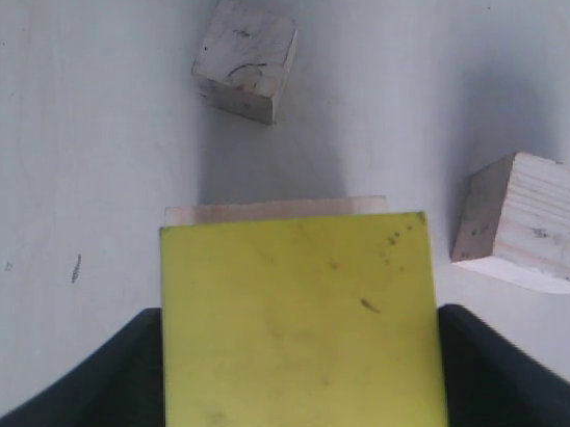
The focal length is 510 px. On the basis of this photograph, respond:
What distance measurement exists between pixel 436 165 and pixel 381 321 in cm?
16.9

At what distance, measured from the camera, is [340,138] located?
0.881 ft

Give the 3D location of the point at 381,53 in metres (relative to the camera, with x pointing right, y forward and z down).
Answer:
(0.052, 0.276, -0.087)

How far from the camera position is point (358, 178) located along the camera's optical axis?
26.5 centimetres

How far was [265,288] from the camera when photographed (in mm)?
118

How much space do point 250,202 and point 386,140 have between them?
0.079 m

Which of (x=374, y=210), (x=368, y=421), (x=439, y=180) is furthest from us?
(x=439, y=180)

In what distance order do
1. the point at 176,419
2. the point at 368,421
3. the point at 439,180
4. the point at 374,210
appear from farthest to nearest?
1. the point at 439,180
2. the point at 374,210
3. the point at 176,419
4. the point at 368,421

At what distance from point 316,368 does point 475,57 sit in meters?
0.224

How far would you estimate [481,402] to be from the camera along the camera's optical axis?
0.095 metres

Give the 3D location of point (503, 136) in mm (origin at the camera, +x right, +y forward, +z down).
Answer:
(117, 271, -41)

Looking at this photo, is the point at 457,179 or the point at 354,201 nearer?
the point at 354,201

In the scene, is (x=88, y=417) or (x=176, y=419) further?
(x=176, y=419)

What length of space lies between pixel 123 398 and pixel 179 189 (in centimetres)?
17.5

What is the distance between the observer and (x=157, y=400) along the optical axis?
114mm

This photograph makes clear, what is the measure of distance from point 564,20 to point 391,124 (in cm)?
11.6

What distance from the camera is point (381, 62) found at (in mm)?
275

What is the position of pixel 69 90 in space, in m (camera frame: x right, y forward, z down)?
(-0.111, 0.268, -0.064)

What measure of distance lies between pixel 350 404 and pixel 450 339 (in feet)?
0.138

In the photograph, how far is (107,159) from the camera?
26.3 centimetres

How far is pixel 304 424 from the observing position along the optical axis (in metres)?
0.113

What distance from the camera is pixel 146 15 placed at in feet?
0.905
